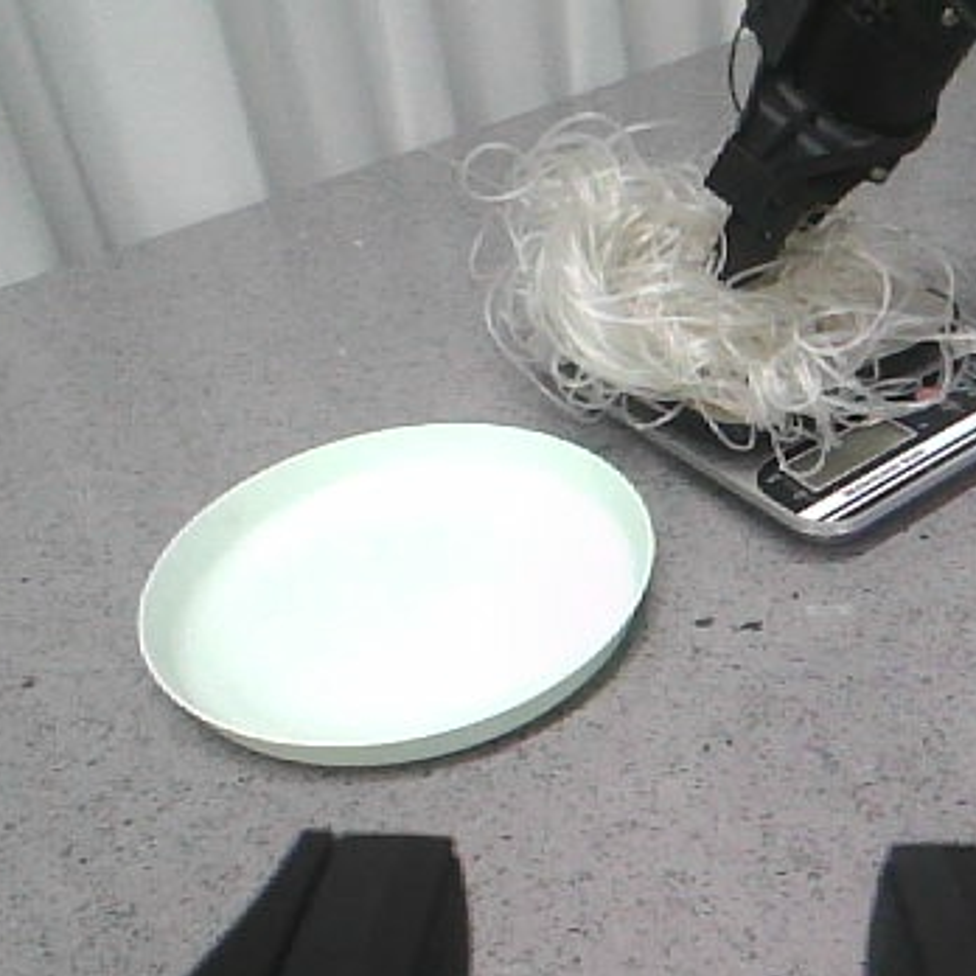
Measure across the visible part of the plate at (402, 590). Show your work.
Real span ≈ 17.8 cm
Edges: (141, 647), (652, 544)
Span in pixels = √((652 - 141)² + (647 - 544)²) = 521 px
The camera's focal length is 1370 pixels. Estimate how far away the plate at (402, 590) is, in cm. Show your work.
Distance from the camera = focal length · real span / span in pixels = 1370 · 17.8 / 521 = 46.8 cm
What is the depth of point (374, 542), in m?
0.53
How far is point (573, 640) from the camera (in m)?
0.47
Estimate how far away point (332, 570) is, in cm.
51.8
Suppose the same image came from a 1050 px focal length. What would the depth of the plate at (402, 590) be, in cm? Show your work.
Distance from the camera = focal length · real span / span in pixels = 1050 · 17.8 / 521 = 35.9 cm
